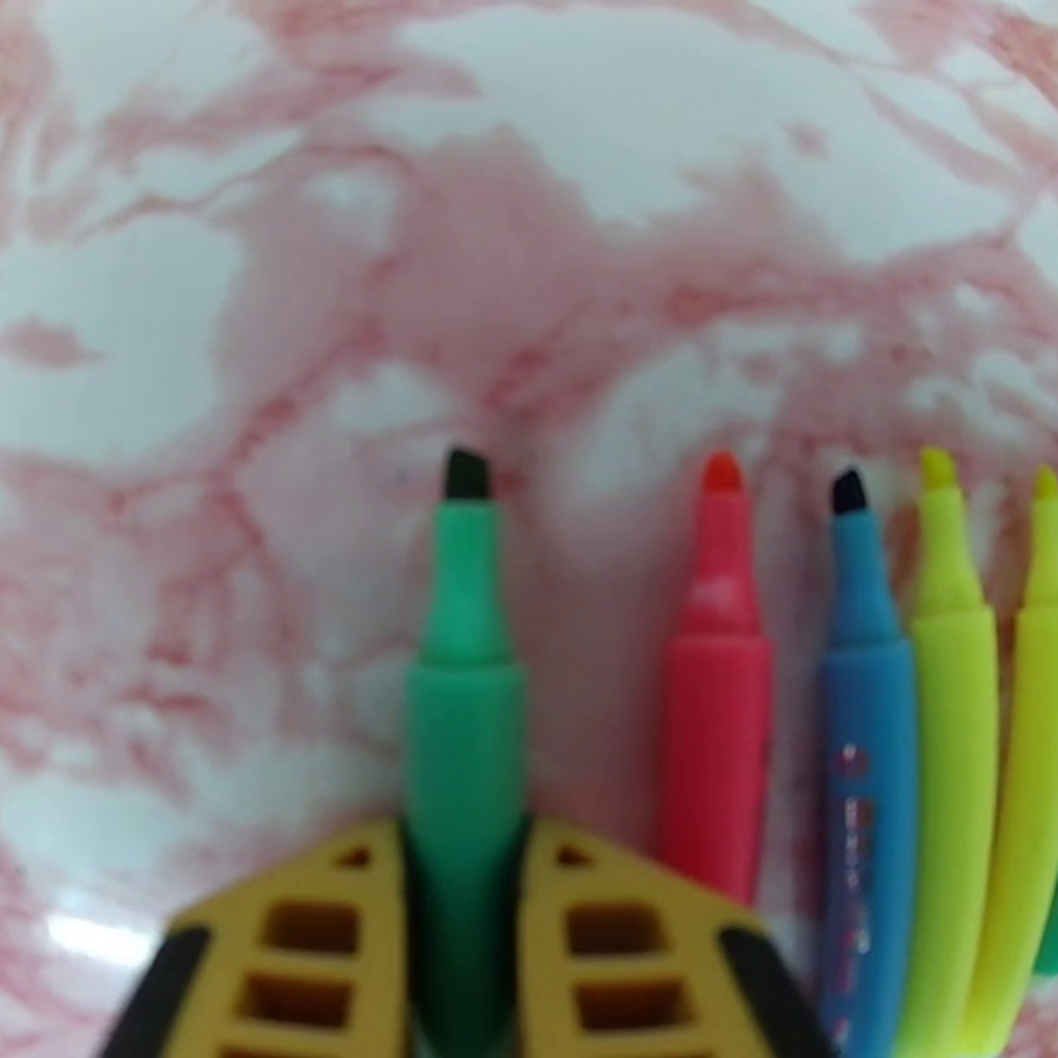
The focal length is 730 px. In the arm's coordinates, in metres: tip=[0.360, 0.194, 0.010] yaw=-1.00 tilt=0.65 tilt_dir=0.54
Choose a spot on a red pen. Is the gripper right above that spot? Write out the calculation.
Red pen: at (717, 696)
Spot straight below the gripper: (492, 864)
Error right in the image: about 0.029 m
Error up in the image: about 0.023 m
Image right, in the arm's axes = (cos(yaw), sin(yaw)) = (cos(-1.00), sin(-1.00)) = (0.540, -0.841)
Image up, in the arm's axes = (-sin(yaw), cos(yaw)) = (0.841, 0.540)
Move = error right * image right + error up * image up = 0.029 * (0.540, -0.841) + 0.023 * (0.841, 0.540) = (0.035, -0.012) m
New position = tip + move = (0.360, 0.194) + (0.035, -0.012) = (0.395, 0.182) m
Distance to move = sqrt(0.035^2 + (-0.012)^2) = 0.037 m
Lined up (within 0.02 m)? 0.037 >= 0.02, so no
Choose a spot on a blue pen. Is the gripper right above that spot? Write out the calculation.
Blue pen: at (870, 768)
Spot straight below the gripper: (492, 864)
Error right in the image: about 0.055 m
Error up in the image: about 0.010 m
Image right, in the arm's axes = (cos(yaw), sin(yaw)) = (cos(-1.00), sin(-1.00)) = (0.540, -0.841)
Image up, in the arm's axes = (-sin(yaw), cos(yaw)) = (0.841, 0.540)
Move = error right * image right + error up * image up = 0.055 * (0.540, -0.841) + 0.010 * (0.841, 0.540) = (0.038, -0.041) m
New position = tip + move = (0.360, 0.194) + (0.038, -0.041) = (0.398, 0.153) m
Distance to move = sqrt(0.038^2 + (-0.041)^2) = 0.056 m
Lined up (within 0.02 m)? 0.056 >= 0.02, so no
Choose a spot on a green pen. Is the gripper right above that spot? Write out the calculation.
Green pen: at (465, 696)
Spot straight below the gripper: (492, 864)
Error right in the image: about -0.004 m
Error up in the image: about 0.025 m
Image right, in the arm's axes = (cos(yaw), sin(yaw)) = (cos(-1.00), sin(-1.00)) = (0.540, -0.841)
Image up, in the arm's axes = (-sin(yaw), cos(yaw)) = (0.841, 0.540)
Move = error right * image right + error up * image up = -0.004 * (0.540, -0.841) + 0.025 * (0.841, 0.540) = (0.019, 0.017) m
New position = tip + move = (0.360, 0.194) + (0.019, 0.017) = (0.379, 0.211) m
Distance to move = sqrt(0.019^2 + 0.017^2) = 0.025 m
Lined up (within 0.02 m)? 0.025 >= 0.02, so no
